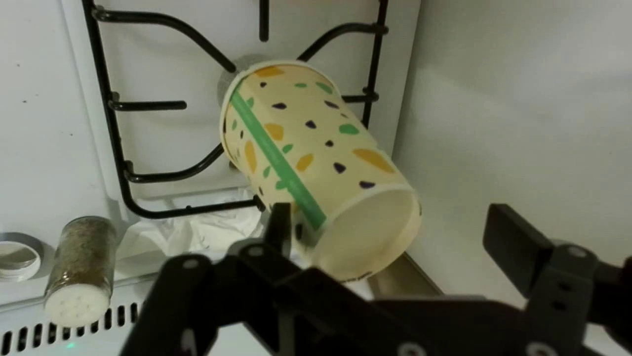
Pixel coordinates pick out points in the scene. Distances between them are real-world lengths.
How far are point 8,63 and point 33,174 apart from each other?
8.7cm

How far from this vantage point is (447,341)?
8.2 cm

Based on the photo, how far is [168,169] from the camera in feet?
1.081

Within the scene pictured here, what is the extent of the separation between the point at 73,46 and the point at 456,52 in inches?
12.11

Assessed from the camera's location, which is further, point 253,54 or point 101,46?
point 253,54

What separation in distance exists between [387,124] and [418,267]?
189 millimetres

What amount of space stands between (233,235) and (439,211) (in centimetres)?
21.9

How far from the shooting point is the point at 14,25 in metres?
0.244

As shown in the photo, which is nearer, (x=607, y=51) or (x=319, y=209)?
(x=319, y=209)

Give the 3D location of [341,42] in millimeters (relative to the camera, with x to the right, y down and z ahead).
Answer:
(21, -125, 332)

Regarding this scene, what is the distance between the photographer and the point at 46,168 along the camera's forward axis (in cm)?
29.2

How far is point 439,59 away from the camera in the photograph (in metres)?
0.346

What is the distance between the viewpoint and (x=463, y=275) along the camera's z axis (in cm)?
36.9

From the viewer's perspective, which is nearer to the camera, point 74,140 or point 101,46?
point 101,46

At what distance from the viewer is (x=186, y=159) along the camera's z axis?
331mm

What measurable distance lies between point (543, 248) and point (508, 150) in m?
0.196

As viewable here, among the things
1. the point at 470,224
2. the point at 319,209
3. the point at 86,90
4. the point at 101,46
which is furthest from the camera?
the point at 470,224

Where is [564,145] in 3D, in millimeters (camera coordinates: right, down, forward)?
(173, -24, 256)

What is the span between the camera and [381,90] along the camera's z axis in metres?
0.375

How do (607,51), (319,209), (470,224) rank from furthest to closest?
(470,224) → (607,51) → (319,209)

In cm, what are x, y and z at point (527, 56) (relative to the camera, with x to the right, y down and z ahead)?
(15.5, -9.1, 26.9)

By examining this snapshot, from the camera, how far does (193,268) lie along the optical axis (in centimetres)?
10.5

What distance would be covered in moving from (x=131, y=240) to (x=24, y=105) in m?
0.146
